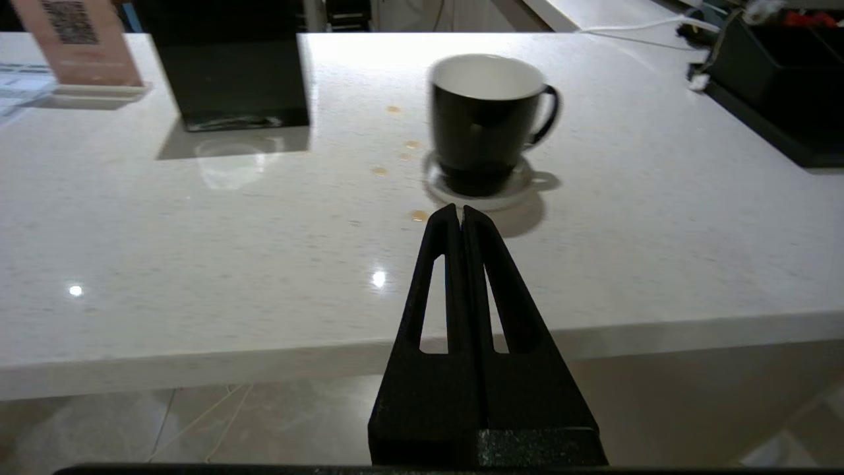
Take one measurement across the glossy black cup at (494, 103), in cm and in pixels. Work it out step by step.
True span: about 11.9 cm
Edge pixels: (494, 55), (494, 192)
Span in the image = 192 - 55 = 137 px
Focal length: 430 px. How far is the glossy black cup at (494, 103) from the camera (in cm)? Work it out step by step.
Distance from the camera = focal length * true span / span in the image = 430 * 11.9 / 137 = 37.4 cm
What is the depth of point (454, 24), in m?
1.667
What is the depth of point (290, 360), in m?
0.272
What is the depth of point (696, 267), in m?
0.328
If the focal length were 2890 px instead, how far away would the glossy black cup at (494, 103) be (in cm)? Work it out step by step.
Distance from the camera = focal length * true span / span in the image = 2890 * 11.9 / 137 = 251.0 cm
